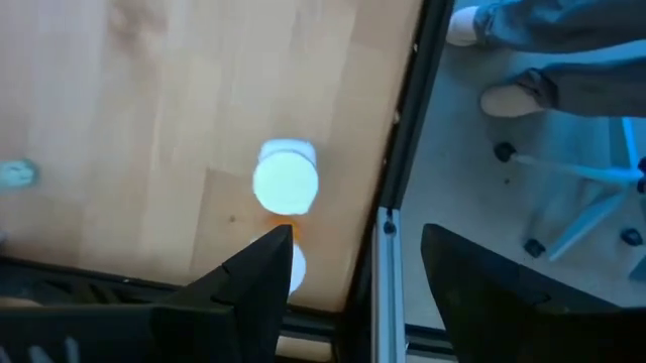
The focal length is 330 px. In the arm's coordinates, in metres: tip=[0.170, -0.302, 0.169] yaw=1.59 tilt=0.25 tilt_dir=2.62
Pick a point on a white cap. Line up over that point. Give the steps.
White cap: at (286, 182)
Where the gripper would land: (311, 180)
Error right in the picture ≈ -0.023 m
Error up in the picture ≈ 0.009 m
Picture right, in the arm's axes = (cos(yaw), sin(yaw)) = (cos(1.59), sin(1.59)) = (-0.019, 1.000)
Picture up, in the arm's axes = (-sin(yaw), cos(yaw)) = (-1.000, -0.019)
Move = error right × picture right + error up × picture up = -0.023 × (-0.019, 1.000) + 0.009 × (-1.000, -0.019) = (-0.009, -0.023) m
New position = tip + move = (0.170, -0.302) + (-0.009, -0.023) = (0.161, -0.325) m
Distance to move = √((-0.009)² + (-0.023)²) = 0.025 m
Lined up to begin with (within 0.02 m)? 0.025 ≥ 0.02, so no
